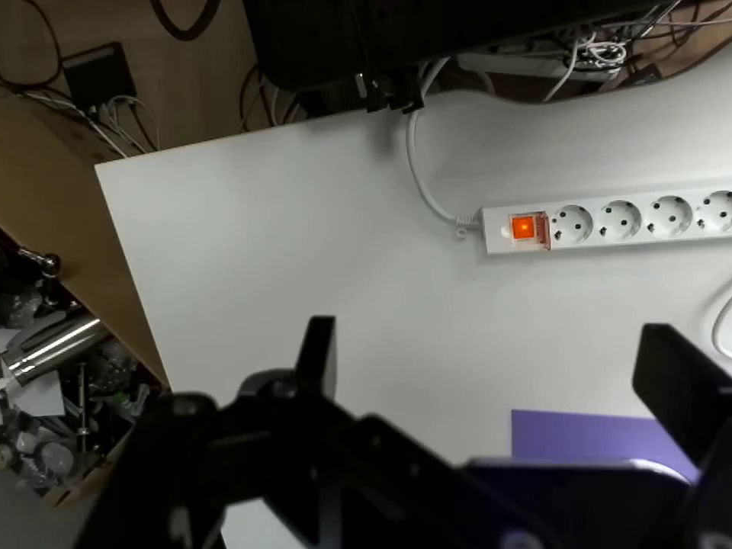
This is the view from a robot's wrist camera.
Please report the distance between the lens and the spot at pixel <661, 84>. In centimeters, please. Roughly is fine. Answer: Approximately 51 cm.
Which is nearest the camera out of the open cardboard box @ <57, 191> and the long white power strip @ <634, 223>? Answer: The closer one is the long white power strip.
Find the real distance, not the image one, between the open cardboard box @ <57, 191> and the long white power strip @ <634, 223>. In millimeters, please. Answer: Looks like 1417 mm.
